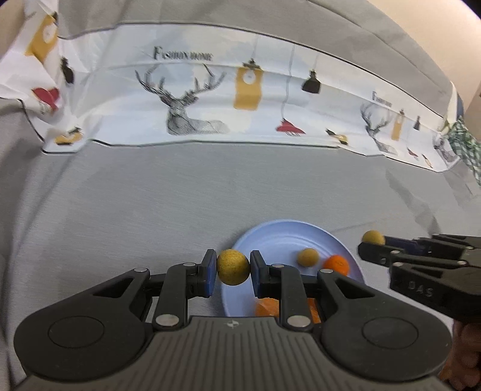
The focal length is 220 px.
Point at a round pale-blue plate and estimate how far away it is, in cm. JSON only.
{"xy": [270, 237], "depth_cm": 29.0}
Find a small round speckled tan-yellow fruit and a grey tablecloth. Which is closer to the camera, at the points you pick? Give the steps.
Small round speckled tan-yellow fruit: at (233, 268), depth ≈ 13.2 cm
Grey tablecloth: at (150, 195), depth ≈ 29.8 cm
Compare the depths: 13.2 < 29.8
Closer: small round speckled tan-yellow fruit
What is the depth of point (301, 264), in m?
0.28
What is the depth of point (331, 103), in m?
0.54
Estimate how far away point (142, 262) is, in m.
0.24
